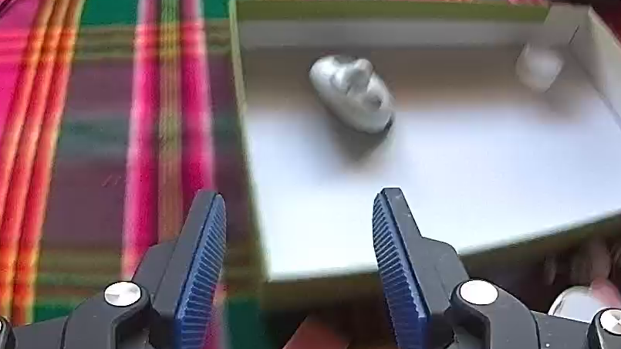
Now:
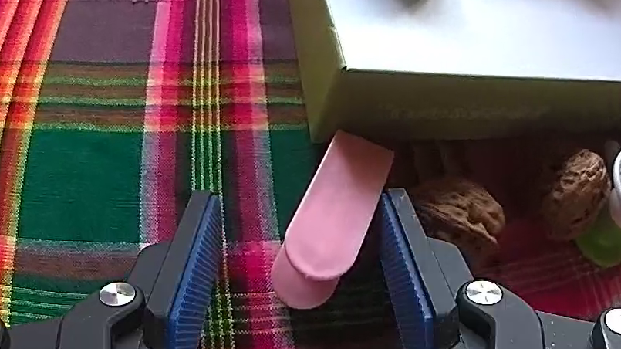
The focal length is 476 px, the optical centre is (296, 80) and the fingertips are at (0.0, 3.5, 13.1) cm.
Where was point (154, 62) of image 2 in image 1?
[126, 242]
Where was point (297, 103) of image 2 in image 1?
[251, 274]
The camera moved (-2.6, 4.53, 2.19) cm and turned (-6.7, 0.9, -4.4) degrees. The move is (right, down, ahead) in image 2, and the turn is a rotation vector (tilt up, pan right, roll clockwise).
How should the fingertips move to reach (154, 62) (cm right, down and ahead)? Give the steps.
Same point in image 1: (126, 242)
Lens distortion: too large to triangulate
Estimated depth ~ 15.8 cm
Right of the camera ~ -4.9 cm
Down from the camera ~ -0.6 cm
Offset = (right, down, depth) - fingertips = (-4.9, -0.6, 15.8) - (0.0, 3.5, 13.1) = (-4.9, -4.1, 2.7) cm
If I closed now, would that point be between the fingertips? no
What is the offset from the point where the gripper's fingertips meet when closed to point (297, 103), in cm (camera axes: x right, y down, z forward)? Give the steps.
Same point in image 1: (251, 274)
Lens distortion: too large to triangulate
Estimated depth ~ 15.8 cm
Right of the camera = (x - centre x) * depth / focal length = (297 - 296) * 15.8 / 476 = 0.0 cm
Down from the camera = (y - centre y) * depth / focal length = (103 - 80) * 15.8 / 476 = 0.8 cm
Offset = (right, down, depth) - fingertips = (0.0, 0.8, 15.8) - (0.0, 3.5, 13.1) = (0.0, -2.7, 2.7) cm
If I closed now, would that point be between the fingertips? no
